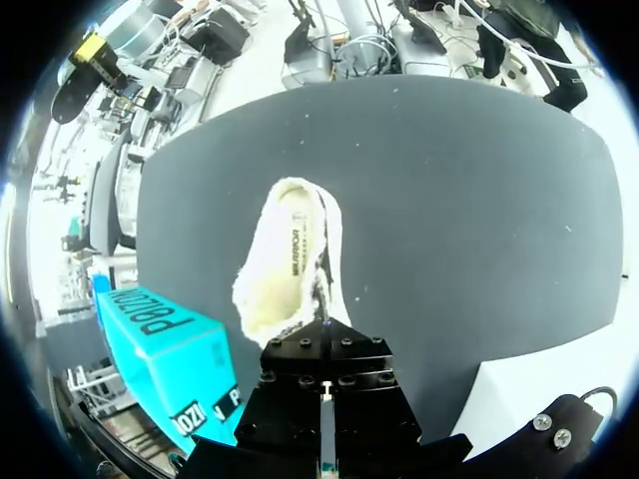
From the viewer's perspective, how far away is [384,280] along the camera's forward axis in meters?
0.22

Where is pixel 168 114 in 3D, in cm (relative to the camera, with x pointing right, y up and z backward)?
(-156.1, 130.6, -133.9)

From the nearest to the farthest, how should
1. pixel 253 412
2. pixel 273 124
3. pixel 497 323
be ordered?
pixel 253 412 < pixel 497 323 < pixel 273 124

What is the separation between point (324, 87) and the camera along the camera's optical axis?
9.44 inches

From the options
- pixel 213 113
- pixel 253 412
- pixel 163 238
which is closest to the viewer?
pixel 253 412

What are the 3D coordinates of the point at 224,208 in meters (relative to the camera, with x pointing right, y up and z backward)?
(-0.156, 0.058, -0.296)

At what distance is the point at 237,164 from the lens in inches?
11.31

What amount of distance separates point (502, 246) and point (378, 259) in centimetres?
15.1

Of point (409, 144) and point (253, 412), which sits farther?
point (409, 144)

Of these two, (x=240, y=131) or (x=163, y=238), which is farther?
(x=163, y=238)

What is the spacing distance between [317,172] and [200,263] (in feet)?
0.82

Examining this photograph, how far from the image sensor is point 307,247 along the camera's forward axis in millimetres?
223

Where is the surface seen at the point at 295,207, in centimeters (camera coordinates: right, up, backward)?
(-3.3, 4.1, -22.3)

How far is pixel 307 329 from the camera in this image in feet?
0.32

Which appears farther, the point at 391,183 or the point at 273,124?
the point at 273,124

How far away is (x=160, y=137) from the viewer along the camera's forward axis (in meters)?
1.50

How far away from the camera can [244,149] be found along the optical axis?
11.14 inches

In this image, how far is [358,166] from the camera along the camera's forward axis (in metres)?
0.23

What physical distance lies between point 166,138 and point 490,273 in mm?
2431

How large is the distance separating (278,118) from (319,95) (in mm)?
69

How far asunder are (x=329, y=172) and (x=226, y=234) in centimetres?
17.9

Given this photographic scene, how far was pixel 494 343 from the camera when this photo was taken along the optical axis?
0.18 meters

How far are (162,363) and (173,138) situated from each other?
80.45 inches
